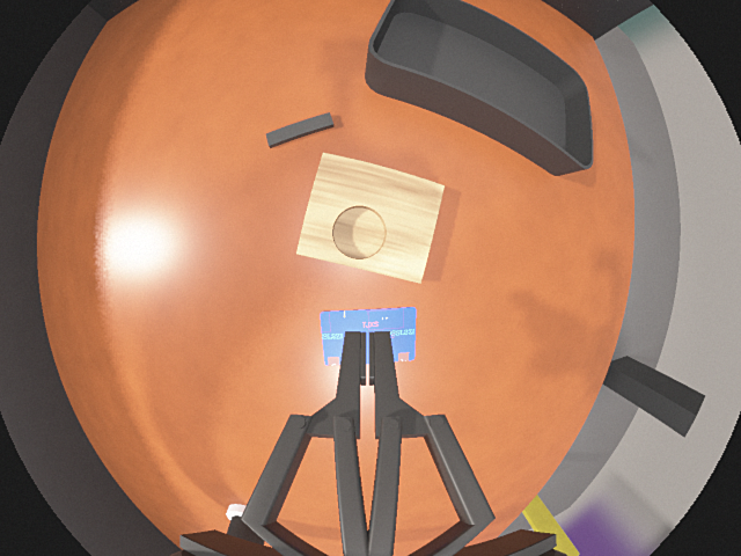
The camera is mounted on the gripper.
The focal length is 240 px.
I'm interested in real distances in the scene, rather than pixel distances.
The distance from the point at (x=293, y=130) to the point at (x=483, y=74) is 22 centimeters.
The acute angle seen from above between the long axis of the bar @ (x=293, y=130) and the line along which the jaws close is 17 deg.
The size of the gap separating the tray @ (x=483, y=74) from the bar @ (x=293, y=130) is 5 centimeters.
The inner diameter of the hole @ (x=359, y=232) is 4 centimeters.
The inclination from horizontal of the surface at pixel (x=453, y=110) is 90 deg.
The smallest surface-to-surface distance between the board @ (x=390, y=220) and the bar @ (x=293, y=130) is 3 centimeters.
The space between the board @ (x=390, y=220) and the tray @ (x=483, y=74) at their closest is 8 centimeters.
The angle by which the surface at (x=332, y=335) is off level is 0 deg.
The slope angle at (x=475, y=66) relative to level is 0 deg.
